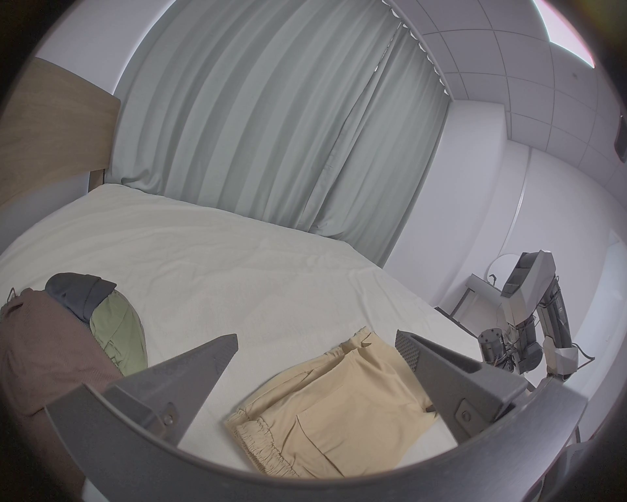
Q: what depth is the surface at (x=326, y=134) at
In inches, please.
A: 44.0 inches
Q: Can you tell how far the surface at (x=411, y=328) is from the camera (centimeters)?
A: 56.7 centimeters
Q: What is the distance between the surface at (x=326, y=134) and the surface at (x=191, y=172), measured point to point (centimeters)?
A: 96.9 centimeters
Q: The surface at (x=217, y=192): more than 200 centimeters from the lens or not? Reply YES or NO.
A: NO
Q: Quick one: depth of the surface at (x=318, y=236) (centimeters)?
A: 145.6 centimeters
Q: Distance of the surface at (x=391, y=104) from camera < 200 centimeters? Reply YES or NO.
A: YES
